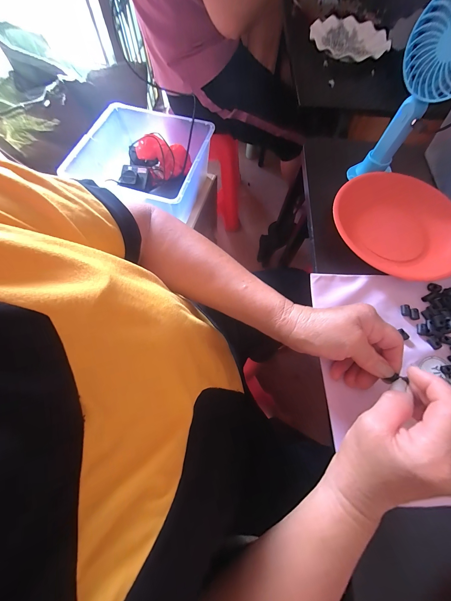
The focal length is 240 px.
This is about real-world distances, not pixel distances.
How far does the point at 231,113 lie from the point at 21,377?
3.068 feet

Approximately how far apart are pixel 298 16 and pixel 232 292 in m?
0.948

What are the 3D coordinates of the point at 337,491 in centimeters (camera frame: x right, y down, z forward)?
(9.8, 16.6, 20.7)

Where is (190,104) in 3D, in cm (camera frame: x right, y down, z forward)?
(-10.7, -60.4, 72.7)

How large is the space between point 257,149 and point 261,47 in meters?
0.512

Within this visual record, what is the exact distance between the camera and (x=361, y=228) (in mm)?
362

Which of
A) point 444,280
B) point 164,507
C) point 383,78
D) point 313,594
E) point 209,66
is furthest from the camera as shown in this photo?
point 209,66

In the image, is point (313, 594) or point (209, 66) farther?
point (209, 66)

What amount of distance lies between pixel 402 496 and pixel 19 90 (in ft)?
4.752

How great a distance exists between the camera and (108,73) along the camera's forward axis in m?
0.871

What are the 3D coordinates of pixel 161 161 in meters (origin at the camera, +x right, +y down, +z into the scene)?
(-0.192, -0.417, 0.708)

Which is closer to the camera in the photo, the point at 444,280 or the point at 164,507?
the point at 164,507

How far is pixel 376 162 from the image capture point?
0.383m

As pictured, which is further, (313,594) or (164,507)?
(313,594)

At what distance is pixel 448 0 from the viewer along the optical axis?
0.247 m

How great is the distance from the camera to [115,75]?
866 mm

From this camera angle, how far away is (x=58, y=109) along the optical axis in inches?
32.98

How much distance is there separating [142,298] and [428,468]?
0.236 metres

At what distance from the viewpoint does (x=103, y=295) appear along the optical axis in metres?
0.156

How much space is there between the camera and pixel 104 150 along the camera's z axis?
30.60 inches

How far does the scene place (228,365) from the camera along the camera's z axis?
1.068ft

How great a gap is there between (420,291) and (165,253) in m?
0.350

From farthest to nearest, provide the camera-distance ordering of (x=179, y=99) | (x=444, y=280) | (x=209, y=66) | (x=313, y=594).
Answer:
(x=179, y=99), (x=209, y=66), (x=444, y=280), (x=313, y=594)
